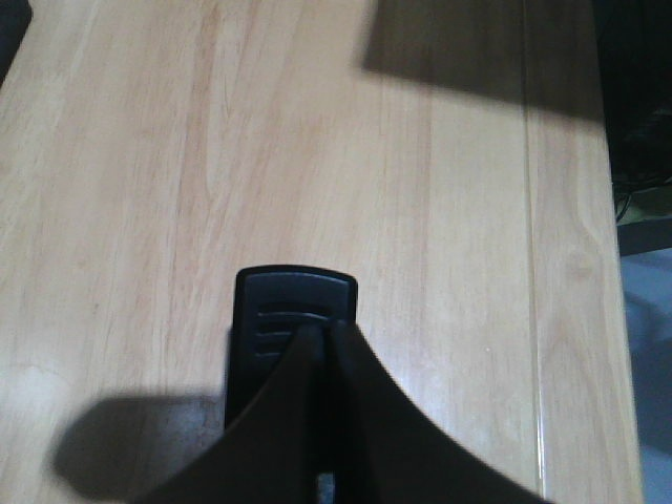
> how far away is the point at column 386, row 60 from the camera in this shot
26.5 cm
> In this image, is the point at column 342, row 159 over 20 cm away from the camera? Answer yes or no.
yes
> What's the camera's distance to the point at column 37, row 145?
23.3 cm
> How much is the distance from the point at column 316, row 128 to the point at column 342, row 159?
2.0 cm
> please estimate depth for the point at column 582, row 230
23.6 cm
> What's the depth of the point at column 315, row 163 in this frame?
24.0 cm
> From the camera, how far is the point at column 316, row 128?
24.7 cm
